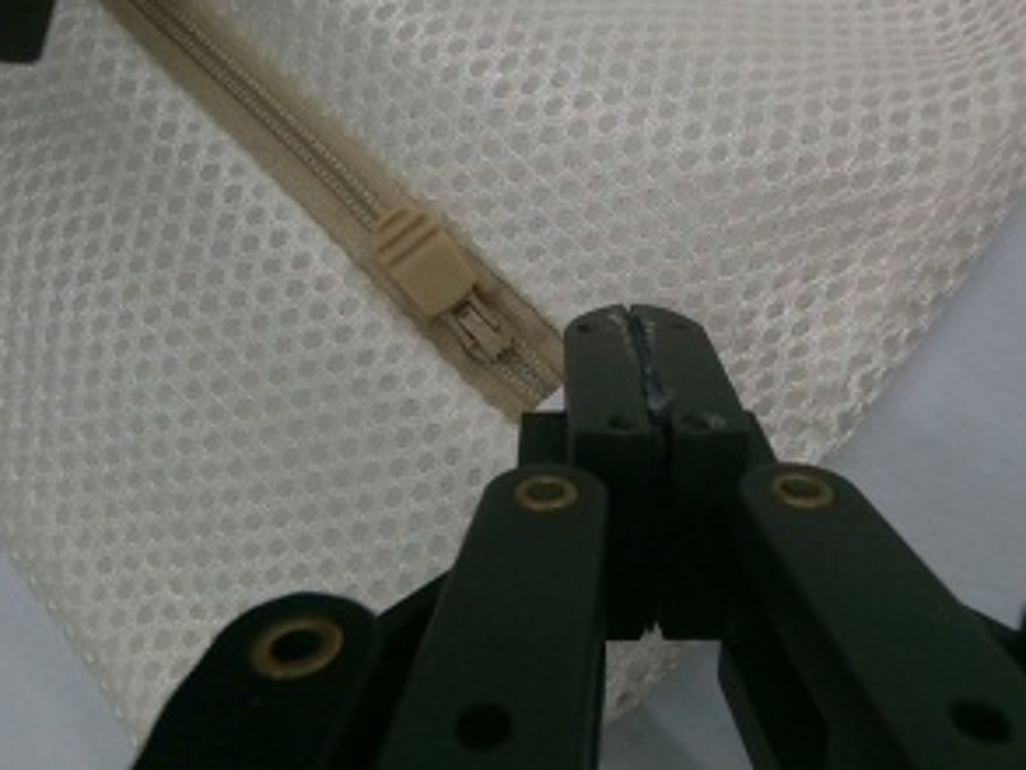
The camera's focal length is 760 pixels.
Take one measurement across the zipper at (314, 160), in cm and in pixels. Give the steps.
True size ≈ 1.3 cm
Opposite edges: (284, 191), (341, 134)
Apparent size = sqrt((341 - 284)^2 + (191 - 134)^2) = 81 px
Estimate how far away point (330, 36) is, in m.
0.126
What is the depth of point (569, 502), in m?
0.068
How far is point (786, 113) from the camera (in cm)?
10.4
